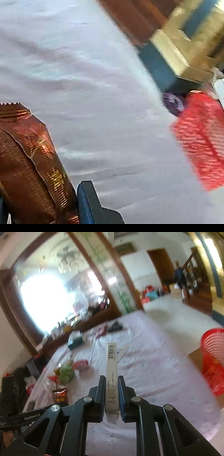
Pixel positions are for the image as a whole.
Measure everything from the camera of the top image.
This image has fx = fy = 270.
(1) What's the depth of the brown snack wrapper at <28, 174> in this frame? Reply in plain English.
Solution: From the look of it, the brown snack wrapper at <28, 174> is 0.09 meters from the camera.
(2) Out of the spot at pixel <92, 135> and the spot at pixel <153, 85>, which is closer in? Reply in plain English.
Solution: From the camera's viewpoint, the closer of the spot at pixel <92, 135> and the spot at pixel <153, 85> is the spot at pixel <92, 135>.
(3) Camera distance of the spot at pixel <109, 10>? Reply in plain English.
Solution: The camera is separated from the spot at pixel <109, 10> by 2.75 meters.
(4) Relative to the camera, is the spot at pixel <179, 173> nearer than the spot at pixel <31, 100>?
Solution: No
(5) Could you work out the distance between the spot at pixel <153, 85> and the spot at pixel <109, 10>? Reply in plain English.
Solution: Straight-line distance, the spot at pixel <153, 85> to the spot at pixel <109, 10>: 1.07 meters.
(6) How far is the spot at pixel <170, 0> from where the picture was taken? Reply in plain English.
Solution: The distance from the camera to the spot at pixel <170, 0> is 2.89 meters.
